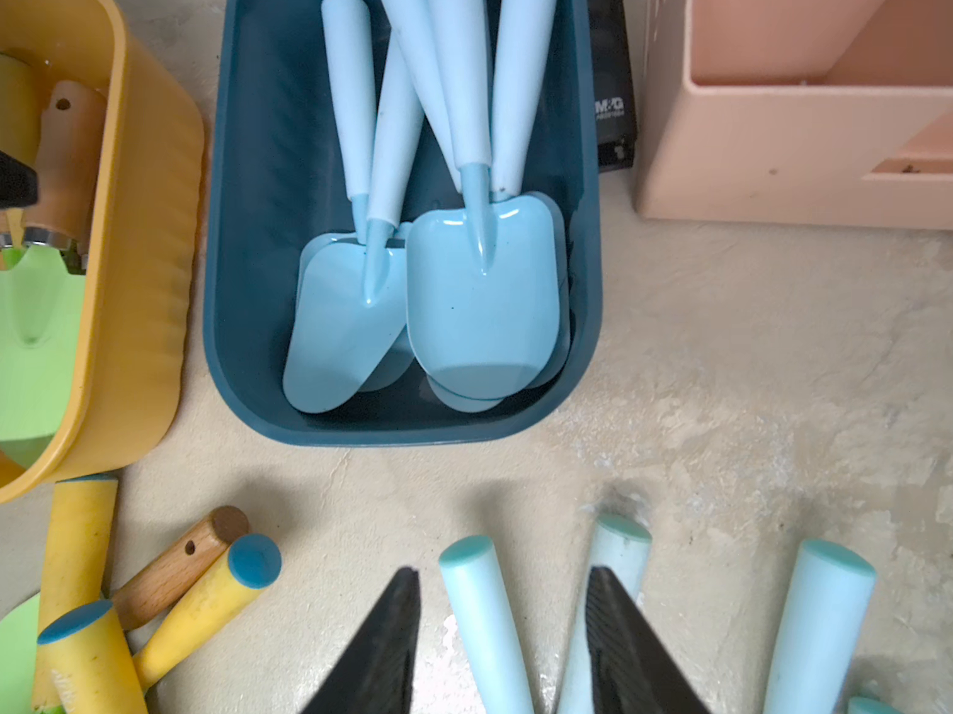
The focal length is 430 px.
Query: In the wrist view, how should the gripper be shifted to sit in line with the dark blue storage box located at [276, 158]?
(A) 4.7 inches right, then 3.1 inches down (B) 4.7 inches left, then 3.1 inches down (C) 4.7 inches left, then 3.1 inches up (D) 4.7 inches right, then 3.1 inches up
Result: C
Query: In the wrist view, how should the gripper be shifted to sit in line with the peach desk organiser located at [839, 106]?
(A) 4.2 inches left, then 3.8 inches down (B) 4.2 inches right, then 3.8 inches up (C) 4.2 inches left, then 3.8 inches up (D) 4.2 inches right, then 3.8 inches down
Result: B
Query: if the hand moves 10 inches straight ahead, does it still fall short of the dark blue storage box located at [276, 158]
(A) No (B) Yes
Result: A
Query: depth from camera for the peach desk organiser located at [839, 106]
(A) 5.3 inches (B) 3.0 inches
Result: A
